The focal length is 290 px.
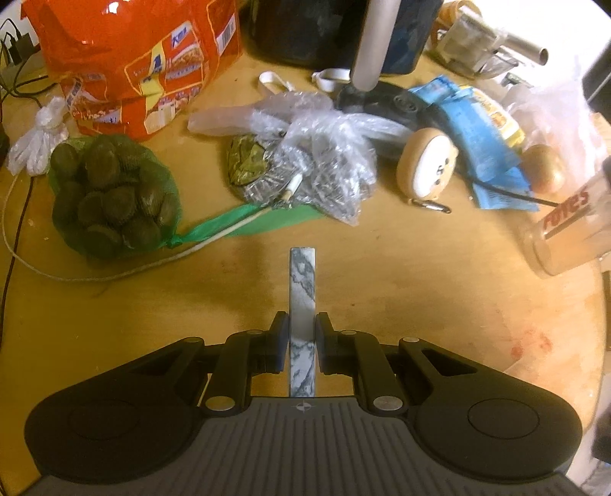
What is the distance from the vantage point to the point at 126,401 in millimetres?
53

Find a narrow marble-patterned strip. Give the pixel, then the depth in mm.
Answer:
(303, 290), 133 mm

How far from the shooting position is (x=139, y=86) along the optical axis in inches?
7.01

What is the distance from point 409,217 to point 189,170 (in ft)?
0.656

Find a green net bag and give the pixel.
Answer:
(111,198)

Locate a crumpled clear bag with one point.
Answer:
(321,160)

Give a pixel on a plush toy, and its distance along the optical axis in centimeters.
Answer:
(428, 168), 21.1 centimeters

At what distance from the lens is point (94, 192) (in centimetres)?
16.5

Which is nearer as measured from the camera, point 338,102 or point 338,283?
point 338,283

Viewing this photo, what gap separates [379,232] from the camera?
23.2 cm

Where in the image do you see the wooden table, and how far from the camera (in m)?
[401,290], 0.216 m

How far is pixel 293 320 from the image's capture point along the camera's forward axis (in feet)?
0.425

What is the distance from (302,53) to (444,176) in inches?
9.03

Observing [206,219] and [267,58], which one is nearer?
[206,219]

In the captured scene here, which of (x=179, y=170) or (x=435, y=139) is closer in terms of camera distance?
(x=435, y=139)

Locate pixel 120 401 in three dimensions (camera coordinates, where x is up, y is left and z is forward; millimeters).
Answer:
(-36, 45, 52)

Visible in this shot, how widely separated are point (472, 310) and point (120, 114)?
36.5 centimetres

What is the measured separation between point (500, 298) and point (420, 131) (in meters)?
0.176

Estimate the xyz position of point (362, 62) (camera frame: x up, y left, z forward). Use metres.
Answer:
(0.196, -0.061, 0.238)

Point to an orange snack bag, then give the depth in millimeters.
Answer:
(141, 65), 152 millimeters

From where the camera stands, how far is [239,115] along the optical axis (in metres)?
0.203

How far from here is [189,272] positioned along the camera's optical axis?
197 millimetres

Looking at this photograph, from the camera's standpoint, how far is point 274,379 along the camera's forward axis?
0.588ft
